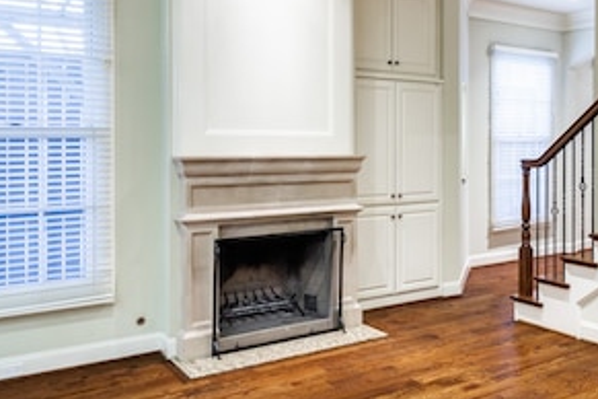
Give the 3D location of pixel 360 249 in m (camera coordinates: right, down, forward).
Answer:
(0.52, 0.40, 5.14)

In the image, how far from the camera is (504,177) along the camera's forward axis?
22.7 ft

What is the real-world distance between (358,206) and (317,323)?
0.88 meters

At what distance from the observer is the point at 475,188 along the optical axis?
672cm

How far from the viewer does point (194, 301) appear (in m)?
4.24

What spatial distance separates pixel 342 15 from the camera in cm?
457

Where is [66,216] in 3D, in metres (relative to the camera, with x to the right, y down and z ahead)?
(-1.33, 0.09, 4.19)

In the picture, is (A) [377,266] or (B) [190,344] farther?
(A) [377,266]

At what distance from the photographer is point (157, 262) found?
4.42m

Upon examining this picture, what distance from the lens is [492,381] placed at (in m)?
3.50

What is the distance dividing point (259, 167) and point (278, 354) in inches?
47.6

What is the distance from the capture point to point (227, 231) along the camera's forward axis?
4289mm

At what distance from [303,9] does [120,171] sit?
1.60m

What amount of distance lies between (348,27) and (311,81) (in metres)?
0.51

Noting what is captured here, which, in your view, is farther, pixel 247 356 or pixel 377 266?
pixel 377 266

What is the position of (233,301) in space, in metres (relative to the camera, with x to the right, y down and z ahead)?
(-0.42, 0.71, 4.76)

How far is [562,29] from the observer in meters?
7.11

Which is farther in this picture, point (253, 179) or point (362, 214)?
point (362, 214)

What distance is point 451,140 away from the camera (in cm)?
538

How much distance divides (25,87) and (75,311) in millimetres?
1360

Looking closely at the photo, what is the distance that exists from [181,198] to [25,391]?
1.31 meters
